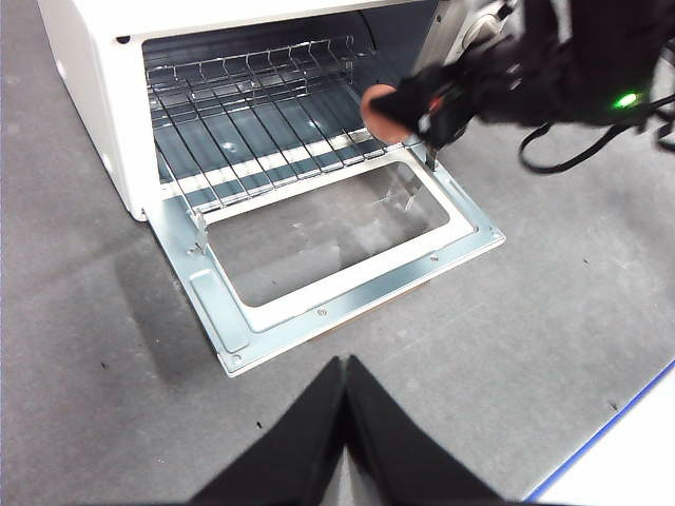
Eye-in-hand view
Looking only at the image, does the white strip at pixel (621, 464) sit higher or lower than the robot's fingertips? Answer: Lower
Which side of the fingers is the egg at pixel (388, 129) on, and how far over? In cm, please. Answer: Right 3.8 cm
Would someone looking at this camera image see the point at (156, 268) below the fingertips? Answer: No
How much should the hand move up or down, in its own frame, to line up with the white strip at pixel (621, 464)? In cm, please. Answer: Down 24.3 cm
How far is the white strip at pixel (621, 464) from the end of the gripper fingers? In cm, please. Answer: 40.2 cm
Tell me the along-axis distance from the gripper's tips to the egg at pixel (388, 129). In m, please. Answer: 0.338 m
